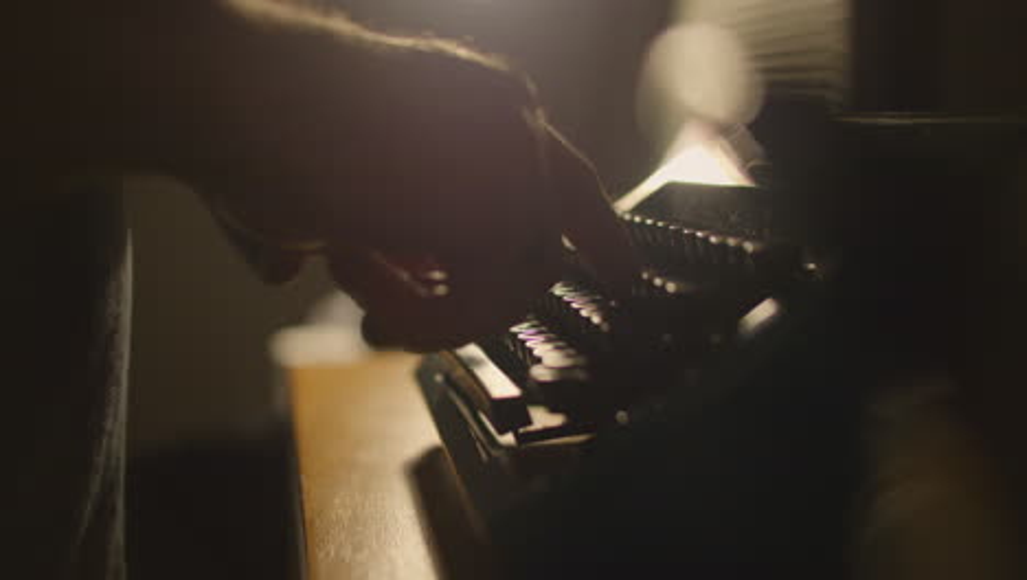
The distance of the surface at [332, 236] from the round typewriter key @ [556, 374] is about 74 millimetres.
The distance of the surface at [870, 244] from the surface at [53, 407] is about 217 millimetres.
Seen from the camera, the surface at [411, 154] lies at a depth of 260 millimetres.
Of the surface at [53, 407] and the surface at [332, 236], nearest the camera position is the surface at [332, 236].
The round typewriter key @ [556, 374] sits 301 millimetres from the camera.
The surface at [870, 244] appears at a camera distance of 272 millimetres.
